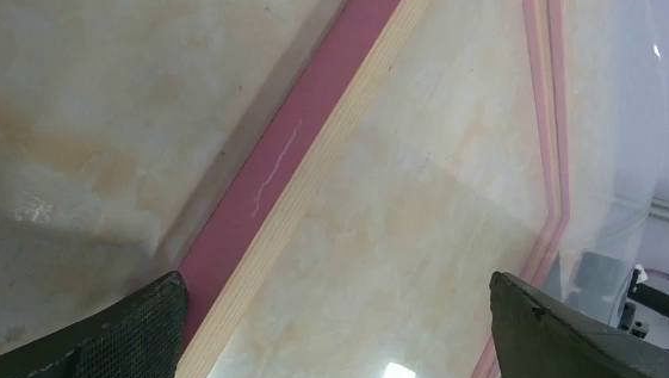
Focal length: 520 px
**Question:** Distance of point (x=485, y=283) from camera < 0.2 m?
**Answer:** no

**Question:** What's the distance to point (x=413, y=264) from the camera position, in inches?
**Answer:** 11.9

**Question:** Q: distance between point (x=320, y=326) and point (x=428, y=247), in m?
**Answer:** 0.103

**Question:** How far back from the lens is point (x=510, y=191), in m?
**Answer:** 0.409

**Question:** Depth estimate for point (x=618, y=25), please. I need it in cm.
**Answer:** 52.5

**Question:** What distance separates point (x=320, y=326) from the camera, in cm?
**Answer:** 23.8

